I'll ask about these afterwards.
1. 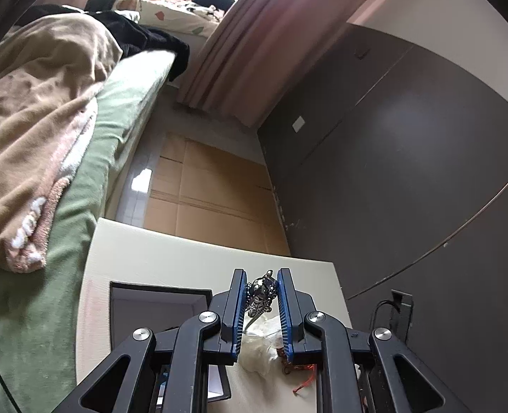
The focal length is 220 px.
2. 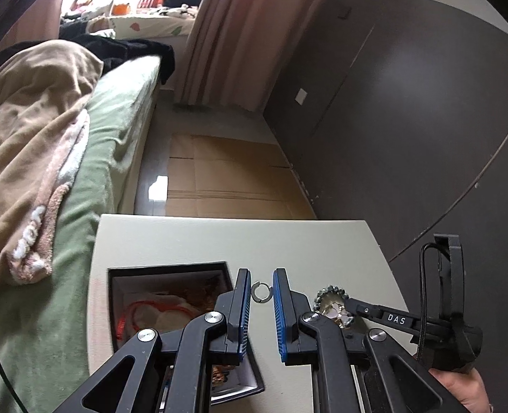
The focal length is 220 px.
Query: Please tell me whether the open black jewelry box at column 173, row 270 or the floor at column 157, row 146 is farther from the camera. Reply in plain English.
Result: Measured from the camera, the farther of the open black jewelry box at column 173, row 270 and the floor at column 157, row 146 is the floor.
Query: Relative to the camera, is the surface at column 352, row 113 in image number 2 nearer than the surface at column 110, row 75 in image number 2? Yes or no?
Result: no
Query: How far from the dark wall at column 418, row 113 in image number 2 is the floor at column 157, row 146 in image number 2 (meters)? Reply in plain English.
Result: The distance separating the floor at column 157, row 146 in image number 2 and the dark wall at column 418, row 113 in image number 2 is roughly 1.151 m.
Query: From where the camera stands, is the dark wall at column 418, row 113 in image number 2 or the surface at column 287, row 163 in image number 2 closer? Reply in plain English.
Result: Measured from the camera, the closer of the dark wall at column 418, row 113 in image number 2 and the surface at column 287, row 163 in image number 2 is the dark wall at column 418, row 113 in image number 2.
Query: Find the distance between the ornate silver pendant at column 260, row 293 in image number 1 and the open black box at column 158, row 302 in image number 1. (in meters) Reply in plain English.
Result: Measured point to point, the ornate silver pendant at column 260, row 293 in image number 1 and the open black box at column 158, row 302 in image number 1 are 0.121 m apart.
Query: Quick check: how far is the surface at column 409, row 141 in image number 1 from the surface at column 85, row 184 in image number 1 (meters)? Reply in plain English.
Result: The straight-line distance between the surface at column 409, row 141 in image number 1 and the surface at column 85, row 184 in image number 1 is 0.935 m.
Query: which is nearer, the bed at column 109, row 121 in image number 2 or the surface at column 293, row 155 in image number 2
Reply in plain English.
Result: From the camera's viewpoint, the closer of the bed at column 109, row 121 in image number 2 and the surface at column 293, row 155 in image number 2 is the bed at column 109, row 121 in image number 2.
